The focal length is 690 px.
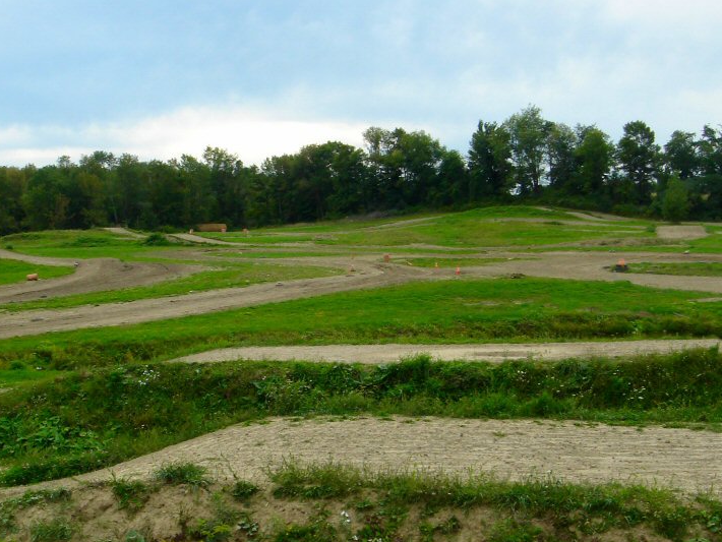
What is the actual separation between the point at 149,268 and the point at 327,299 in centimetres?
1985

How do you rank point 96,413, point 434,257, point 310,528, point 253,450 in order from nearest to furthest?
point 310,528
point 253,450
point 96,413
point 434,257

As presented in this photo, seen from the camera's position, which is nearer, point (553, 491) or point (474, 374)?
point (553, 491)

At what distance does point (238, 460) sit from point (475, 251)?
4493 centimetres

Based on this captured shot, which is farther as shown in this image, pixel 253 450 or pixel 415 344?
pixel 415 344

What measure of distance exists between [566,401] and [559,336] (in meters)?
9.12

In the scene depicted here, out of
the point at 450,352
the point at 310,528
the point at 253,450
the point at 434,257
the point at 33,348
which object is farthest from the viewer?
the point at 434,257

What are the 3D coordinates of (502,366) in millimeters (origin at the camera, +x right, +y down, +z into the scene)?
(3419, 2340, 16983)

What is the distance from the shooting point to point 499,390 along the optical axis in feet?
52.9

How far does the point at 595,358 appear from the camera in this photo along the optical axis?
1723 cm

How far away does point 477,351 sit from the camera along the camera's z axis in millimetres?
19911

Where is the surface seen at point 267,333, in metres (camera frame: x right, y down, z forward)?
(-3.32, 2.22, 24.25)

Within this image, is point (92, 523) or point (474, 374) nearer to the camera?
point (92, 523)

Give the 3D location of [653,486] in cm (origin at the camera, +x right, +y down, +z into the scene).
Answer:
(413, 308, 1004)

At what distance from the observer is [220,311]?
30.0 m

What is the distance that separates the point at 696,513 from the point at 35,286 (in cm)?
3899

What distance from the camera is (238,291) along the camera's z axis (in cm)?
3599

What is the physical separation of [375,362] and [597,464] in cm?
772

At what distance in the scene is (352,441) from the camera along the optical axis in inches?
506

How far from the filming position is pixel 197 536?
9.85 meters

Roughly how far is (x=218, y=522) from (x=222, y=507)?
0.25 metres

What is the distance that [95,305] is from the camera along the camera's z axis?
32.8 m

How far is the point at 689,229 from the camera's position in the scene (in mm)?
65681
